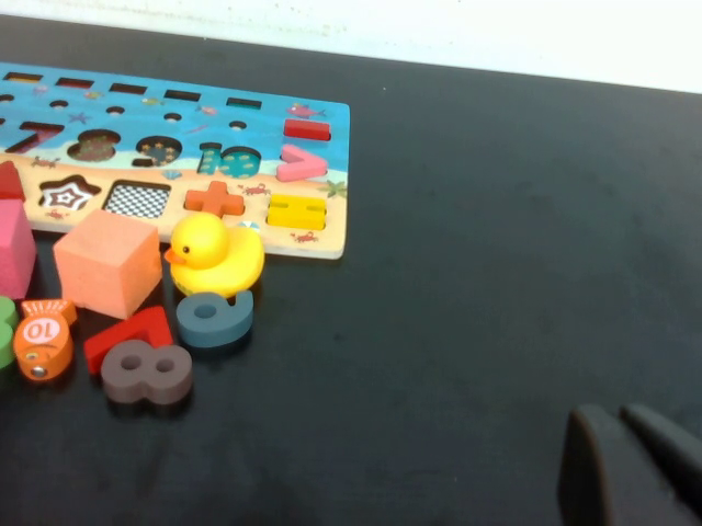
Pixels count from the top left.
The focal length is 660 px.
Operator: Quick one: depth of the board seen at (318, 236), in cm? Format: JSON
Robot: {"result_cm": 33.7}
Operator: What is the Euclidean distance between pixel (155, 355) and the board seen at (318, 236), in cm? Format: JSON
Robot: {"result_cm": 11.0}
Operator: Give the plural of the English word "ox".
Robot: Oxen
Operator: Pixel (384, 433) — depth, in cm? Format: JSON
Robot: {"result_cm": 25.9}
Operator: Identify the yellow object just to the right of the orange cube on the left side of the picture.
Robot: A toy duck
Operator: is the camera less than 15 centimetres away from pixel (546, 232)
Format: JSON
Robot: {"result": false}
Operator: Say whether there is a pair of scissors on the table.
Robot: No, there isn't
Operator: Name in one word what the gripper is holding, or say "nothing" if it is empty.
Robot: Nothing
